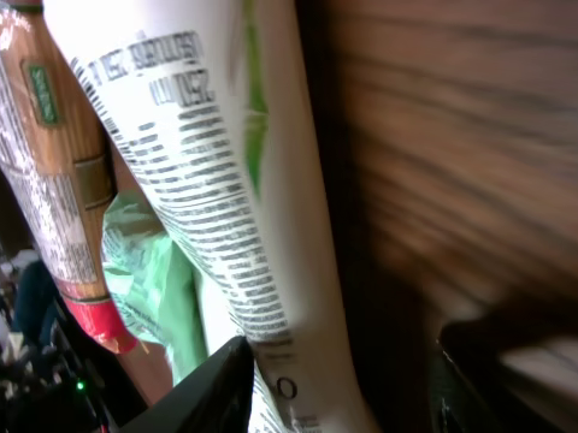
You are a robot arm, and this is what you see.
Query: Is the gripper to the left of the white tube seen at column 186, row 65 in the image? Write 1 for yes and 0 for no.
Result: 0
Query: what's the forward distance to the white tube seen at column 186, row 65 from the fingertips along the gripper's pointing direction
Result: The white tube seen at column 186, row 65: 7 millimetres.
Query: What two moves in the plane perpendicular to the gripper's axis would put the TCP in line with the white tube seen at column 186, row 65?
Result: Shift 29 millimetres left and 66 millimetres up.
